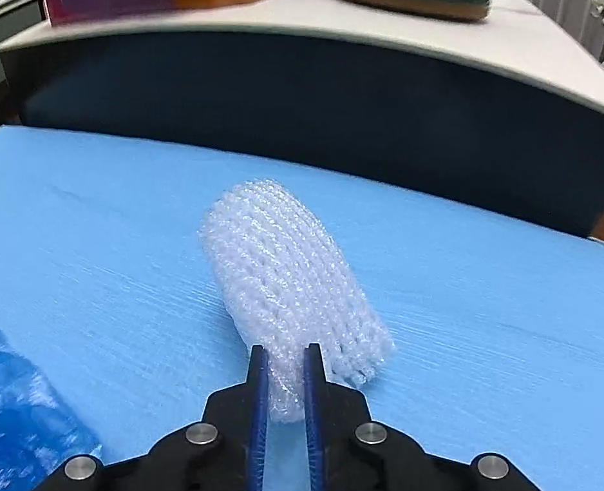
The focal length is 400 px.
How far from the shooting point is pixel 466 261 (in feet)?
0.70

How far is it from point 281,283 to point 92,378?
108mm

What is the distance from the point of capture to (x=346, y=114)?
0.24 m

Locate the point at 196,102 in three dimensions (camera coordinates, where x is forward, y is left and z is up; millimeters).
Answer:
(274, 78, 107)

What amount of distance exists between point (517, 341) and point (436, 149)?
0.13 meters

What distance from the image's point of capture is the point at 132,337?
180mm

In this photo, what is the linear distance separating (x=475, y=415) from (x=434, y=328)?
0.159ft

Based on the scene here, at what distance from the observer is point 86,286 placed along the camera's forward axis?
0.657 ft

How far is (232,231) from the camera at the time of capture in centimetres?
14.8

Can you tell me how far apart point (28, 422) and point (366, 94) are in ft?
0.80

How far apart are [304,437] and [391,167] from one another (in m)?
0.18

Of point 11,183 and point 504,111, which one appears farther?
point 11,183

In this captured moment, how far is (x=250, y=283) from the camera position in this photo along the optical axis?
137 mm

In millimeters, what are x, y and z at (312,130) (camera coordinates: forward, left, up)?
(259, -8, 77)

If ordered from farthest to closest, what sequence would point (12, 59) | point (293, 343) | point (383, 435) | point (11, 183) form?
1. point (12, 59)
2. point (11, 183)
3. point (293, 343)
4. point (383, 435)

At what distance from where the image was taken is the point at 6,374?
115 mm

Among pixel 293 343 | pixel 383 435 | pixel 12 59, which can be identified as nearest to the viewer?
pixel 383 435

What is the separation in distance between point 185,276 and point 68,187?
145mm

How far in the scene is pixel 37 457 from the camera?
108 millimetres

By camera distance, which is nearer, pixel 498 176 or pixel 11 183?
pixel 498 176

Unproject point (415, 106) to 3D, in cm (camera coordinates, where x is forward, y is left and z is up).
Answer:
(22.3, -6.9, 8.4)

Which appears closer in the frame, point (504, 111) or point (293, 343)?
point (293, 343)

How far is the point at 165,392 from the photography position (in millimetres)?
160
